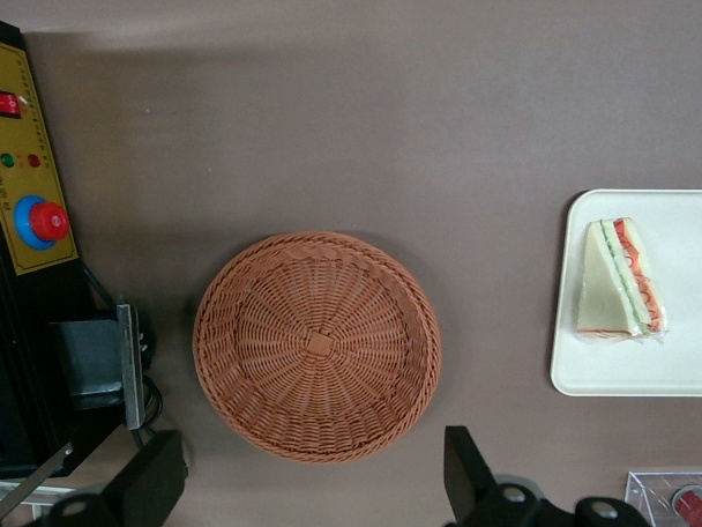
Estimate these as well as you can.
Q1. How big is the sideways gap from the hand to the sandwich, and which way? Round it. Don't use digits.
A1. right by eleven inches

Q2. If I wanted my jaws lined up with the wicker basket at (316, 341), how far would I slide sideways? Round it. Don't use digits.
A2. left by two inches

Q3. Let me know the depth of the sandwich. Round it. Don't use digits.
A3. nineteen inches

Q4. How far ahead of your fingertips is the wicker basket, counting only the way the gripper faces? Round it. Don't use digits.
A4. sixteen inches

